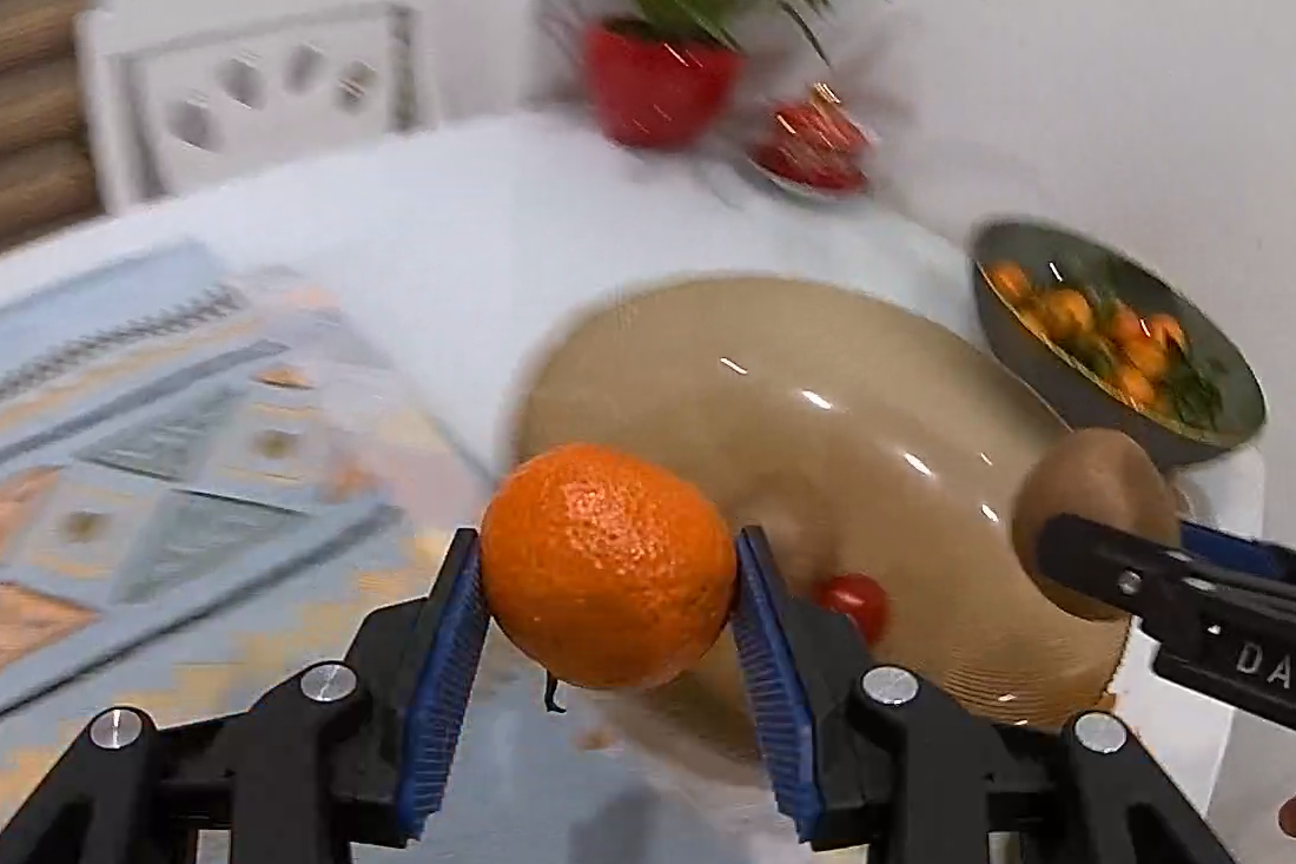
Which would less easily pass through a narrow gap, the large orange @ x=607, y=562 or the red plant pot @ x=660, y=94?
the red plant pot
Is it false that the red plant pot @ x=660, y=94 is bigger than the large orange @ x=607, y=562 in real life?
no
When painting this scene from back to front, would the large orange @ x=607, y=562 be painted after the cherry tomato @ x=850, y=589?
yes
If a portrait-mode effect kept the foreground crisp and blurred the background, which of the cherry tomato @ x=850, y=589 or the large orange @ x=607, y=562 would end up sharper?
the large orange
